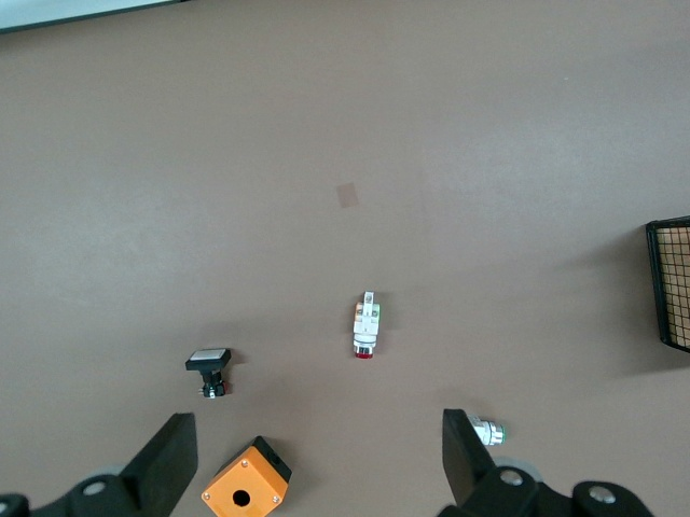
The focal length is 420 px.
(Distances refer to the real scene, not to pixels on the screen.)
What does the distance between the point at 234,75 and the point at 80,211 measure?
27.6 cm

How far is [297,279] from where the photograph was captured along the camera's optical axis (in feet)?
1.801

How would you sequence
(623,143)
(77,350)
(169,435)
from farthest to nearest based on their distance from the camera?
(77,350) > (623,143) > (169,435)

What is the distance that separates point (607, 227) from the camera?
0.524 m

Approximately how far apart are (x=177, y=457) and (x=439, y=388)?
460 millimetres

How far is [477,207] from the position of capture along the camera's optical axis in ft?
1.742

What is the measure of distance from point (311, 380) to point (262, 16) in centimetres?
47.7

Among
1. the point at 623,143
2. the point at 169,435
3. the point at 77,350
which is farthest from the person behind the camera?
the point at 77,350

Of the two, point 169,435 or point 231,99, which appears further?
point 231,99

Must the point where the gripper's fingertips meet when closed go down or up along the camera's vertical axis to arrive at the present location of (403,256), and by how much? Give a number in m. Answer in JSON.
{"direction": "up", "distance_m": 0.070}

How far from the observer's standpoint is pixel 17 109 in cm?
55.5

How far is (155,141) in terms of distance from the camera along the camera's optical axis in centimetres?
54.8

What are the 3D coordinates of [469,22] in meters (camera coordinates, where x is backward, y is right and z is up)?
(-0.518, 0.151, 0.302)

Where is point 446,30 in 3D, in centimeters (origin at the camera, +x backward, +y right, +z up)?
(-52.0, 12.3, 29.2)

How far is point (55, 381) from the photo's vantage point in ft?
1.886

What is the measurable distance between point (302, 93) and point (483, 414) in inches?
18.85

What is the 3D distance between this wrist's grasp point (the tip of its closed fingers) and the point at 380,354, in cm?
39.2

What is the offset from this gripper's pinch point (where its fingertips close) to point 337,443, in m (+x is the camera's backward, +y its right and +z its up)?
(-0.394, -0.004, -0.180)

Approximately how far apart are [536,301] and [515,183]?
15.2 centimetres

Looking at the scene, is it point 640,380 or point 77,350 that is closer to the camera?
point 640,380

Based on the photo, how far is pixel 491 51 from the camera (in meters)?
0.519

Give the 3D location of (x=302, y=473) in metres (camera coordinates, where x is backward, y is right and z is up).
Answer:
(-0.564, -0.062, -0.285)

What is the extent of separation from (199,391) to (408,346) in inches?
11.29

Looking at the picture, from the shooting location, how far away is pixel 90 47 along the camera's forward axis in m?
0.545

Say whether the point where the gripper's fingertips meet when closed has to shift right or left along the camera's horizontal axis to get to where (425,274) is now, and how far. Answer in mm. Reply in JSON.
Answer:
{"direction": "right", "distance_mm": 109}

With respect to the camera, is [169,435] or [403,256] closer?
[169,435]

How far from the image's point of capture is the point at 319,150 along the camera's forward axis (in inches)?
21.15
